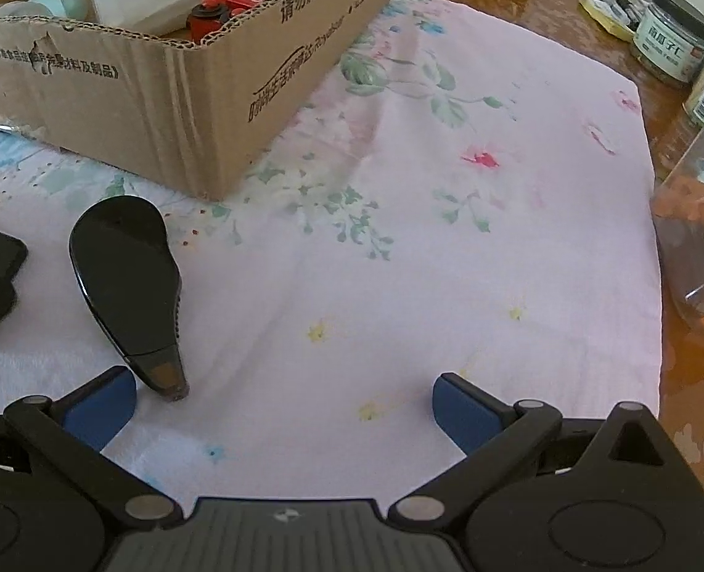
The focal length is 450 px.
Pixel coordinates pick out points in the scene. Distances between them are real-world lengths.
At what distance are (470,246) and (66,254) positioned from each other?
169 mm

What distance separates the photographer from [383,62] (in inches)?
9.90

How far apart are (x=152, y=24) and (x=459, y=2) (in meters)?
0.253

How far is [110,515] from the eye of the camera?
0.051 m

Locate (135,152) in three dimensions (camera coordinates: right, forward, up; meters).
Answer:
(-0.084, 0.162, 0.053)

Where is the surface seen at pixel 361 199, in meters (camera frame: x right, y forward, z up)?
(0.004, 0.193, 0.037)

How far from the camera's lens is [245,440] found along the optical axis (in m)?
0.138

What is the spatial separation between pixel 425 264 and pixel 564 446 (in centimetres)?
10.6

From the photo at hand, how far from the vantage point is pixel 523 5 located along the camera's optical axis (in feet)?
1.135

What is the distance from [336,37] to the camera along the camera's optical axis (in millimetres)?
218

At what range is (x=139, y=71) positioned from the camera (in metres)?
0.126

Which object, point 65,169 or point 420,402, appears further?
point 65,169

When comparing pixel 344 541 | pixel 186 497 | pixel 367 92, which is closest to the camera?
pixel 344 541

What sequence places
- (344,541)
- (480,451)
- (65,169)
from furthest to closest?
(65,169)
(480,451)
(344,541)

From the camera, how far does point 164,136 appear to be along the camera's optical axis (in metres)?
0.148

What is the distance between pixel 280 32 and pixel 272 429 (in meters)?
0.143

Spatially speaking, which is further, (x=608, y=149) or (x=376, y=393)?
(x=608, y=149)

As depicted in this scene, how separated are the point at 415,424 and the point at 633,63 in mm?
394

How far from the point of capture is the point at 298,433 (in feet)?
0.466

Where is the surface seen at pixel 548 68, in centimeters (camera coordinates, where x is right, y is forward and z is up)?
(14.7, 28.2, 15.2)

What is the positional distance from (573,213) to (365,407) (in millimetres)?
143

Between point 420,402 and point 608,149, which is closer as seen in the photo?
point 420,402

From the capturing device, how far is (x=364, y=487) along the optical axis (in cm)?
13.6
